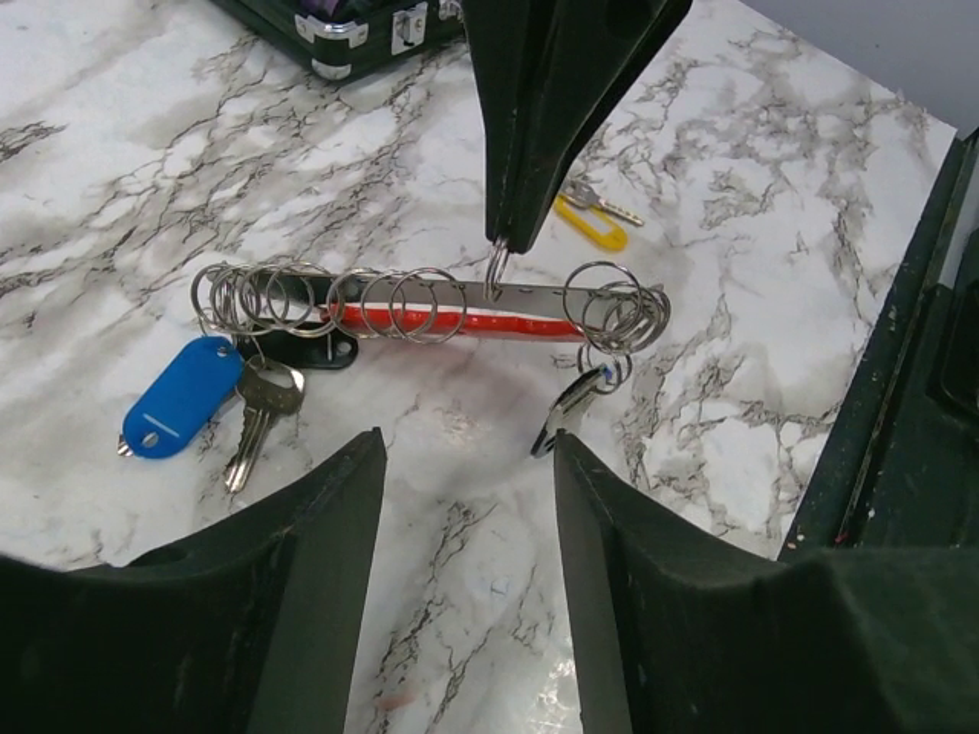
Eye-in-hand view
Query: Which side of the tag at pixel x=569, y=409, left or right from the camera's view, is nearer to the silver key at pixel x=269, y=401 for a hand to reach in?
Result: left
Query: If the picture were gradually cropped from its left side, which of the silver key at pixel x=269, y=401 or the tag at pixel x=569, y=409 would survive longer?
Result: the tag
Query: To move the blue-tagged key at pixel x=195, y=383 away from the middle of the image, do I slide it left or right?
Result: left
